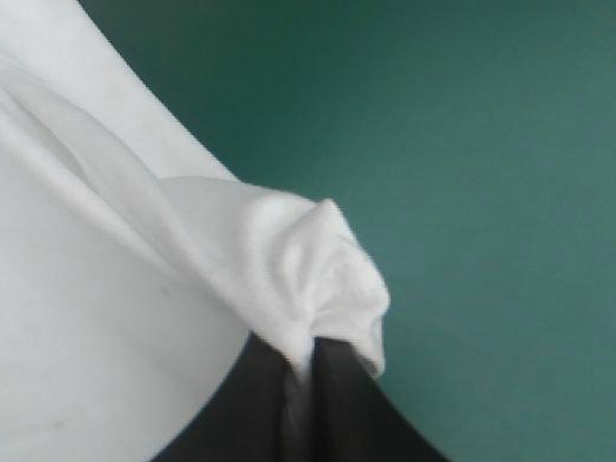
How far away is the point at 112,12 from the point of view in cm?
29.7

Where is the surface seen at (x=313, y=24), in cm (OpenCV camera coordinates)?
(0.3, -10.5, 29.3)

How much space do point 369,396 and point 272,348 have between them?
0.022 metres

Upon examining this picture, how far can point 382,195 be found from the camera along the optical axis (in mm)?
279

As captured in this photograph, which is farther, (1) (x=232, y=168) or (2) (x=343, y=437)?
(1) (x=232, y=168)

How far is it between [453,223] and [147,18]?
0.186 metres

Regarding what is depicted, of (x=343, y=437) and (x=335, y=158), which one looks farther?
(x=335, y=158)

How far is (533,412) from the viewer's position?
26.6cm

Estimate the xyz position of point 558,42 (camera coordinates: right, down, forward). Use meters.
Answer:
(0.122, -0.092, 0.286)

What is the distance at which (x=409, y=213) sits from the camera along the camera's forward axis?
10.93 inches

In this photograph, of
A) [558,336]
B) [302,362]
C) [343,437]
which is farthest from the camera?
[558,336]

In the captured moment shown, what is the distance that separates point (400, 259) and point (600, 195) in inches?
3.80

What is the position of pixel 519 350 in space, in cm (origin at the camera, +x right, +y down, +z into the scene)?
(9.5, 5.4, 26.9)

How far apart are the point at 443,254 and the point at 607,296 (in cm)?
7.4

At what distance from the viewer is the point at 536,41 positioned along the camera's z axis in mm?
287

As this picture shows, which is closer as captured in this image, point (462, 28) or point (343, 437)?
point (343, 437)

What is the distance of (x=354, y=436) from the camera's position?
0.080 meters

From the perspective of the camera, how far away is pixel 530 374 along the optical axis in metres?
0.268

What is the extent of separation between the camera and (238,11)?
296 millimetres

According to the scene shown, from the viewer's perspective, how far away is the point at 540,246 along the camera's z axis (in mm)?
274

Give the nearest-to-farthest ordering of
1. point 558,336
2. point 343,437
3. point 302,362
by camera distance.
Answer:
point 343,437
point 302,362
point 558,336

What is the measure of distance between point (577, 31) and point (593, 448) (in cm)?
19.4
